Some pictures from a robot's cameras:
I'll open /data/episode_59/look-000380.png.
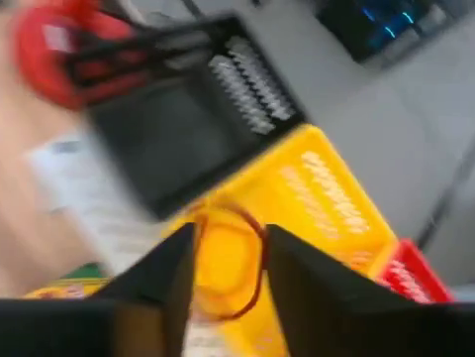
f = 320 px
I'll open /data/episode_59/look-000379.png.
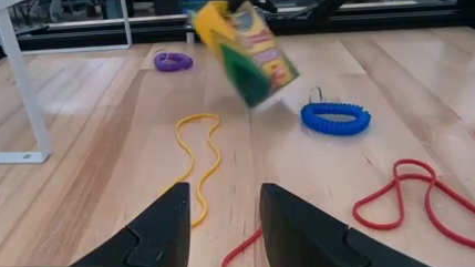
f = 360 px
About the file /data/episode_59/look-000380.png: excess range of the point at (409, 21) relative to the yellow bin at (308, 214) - 173.4 cm
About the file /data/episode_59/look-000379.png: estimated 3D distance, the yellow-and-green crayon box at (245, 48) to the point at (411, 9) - 39.0 cm
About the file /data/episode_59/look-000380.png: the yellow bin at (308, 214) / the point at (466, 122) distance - 297.0 cm
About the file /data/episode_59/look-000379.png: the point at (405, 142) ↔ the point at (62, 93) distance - 36.5 cm
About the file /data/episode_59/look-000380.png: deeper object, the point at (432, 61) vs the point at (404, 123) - the point at (432, 61)
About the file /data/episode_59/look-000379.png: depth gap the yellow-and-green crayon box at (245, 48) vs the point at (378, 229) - 9.7 cm
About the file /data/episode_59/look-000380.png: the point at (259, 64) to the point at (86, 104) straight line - 13.9 cm
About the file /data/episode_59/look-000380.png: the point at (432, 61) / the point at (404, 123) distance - 90.4 cm
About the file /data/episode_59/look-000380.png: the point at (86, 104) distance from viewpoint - 21.1 cm
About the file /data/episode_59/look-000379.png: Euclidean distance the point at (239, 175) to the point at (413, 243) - 11.7 cm
